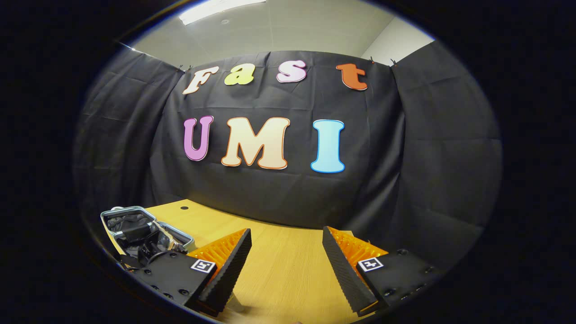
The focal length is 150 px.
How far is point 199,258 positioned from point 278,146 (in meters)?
0.68

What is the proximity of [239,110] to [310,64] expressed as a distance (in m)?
0.57

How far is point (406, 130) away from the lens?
0.61 metres

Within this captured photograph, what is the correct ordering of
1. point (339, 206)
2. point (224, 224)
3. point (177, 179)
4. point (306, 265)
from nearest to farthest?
point (306, 265) → point (224, 224) → point (339, 206) → point (177, 179)

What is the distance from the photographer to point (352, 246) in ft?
0.33

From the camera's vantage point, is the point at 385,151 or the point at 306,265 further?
the point at 385,151

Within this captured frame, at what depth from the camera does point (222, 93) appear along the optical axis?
2.475 feet

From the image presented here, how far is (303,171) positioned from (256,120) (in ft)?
1.30

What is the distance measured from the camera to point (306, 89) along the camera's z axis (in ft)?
2.34

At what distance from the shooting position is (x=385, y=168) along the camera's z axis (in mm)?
668

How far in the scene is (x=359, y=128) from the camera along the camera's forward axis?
0.68 meters

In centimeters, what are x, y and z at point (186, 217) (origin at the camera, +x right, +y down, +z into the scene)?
(-55.0, 31.4, 58.5)

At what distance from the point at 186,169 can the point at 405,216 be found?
137.0 cm

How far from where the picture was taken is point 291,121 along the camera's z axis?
72.4 cm

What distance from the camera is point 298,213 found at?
2.374 ft

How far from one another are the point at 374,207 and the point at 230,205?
33.05 inches

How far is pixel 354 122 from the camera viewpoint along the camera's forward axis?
2.247 ft

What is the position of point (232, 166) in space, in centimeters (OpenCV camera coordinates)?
(-30.5, 0.4, 74.6)

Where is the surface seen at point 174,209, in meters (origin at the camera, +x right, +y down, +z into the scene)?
(-0.668, 0.296, 0.615)

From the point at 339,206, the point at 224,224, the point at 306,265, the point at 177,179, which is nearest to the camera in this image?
the point at 306,265

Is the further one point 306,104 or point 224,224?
point 306,104

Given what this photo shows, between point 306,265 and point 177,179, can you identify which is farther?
point 177,179

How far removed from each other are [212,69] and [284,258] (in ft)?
4.66
